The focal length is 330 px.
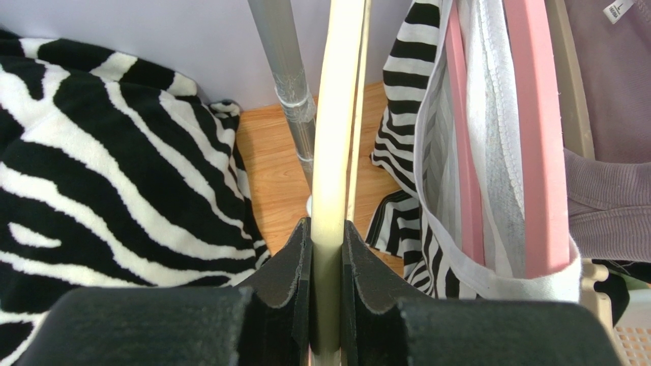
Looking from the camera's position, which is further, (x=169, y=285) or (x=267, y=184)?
(x=267, y=184)

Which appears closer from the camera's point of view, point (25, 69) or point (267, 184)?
point (25, 69)

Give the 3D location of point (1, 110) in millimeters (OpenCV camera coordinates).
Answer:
(-369, -85, 368)

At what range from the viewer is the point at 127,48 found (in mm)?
457

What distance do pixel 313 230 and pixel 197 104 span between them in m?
0.482

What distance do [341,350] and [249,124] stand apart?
1.911 ft

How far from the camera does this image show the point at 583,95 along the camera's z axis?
21.2 centimetres

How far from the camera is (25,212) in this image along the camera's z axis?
34.6 cm

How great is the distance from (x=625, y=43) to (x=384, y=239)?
0.402 metres

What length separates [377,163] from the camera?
56.3 centimetres

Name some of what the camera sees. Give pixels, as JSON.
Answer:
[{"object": "bare cream hanger", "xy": [336, 114]}]

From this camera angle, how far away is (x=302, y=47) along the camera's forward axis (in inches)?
20.43

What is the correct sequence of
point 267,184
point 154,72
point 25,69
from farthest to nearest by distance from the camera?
1. point 267,184
2. point 154,72
3. point 25,69

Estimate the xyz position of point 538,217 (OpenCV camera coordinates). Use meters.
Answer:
(0.069, 0.010, 0.108)

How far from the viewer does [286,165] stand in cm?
60.7

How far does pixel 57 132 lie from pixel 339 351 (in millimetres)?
417

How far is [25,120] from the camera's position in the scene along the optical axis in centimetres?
36.9

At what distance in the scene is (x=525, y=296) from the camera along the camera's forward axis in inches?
4.34
